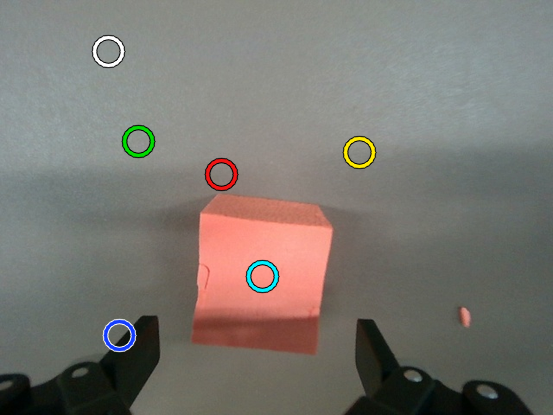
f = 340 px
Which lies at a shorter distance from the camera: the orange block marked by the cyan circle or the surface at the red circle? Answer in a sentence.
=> Pretty sure it's the orange block marked by the cyan circle.
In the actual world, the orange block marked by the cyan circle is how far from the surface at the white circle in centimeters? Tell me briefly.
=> Close to 14.3 cm.
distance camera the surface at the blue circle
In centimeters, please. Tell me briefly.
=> Looks like 20.8 cm.
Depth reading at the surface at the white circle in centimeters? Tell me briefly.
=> 17.6 cm or so.
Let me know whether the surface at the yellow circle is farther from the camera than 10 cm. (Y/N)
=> Y
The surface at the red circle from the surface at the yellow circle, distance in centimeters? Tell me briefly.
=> About 7.9 cm, straight-line.
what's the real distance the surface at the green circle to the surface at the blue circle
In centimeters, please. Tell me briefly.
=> Roughly 12.0 cm.
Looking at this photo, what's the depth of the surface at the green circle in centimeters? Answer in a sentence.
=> The depth is 18.6 cm.
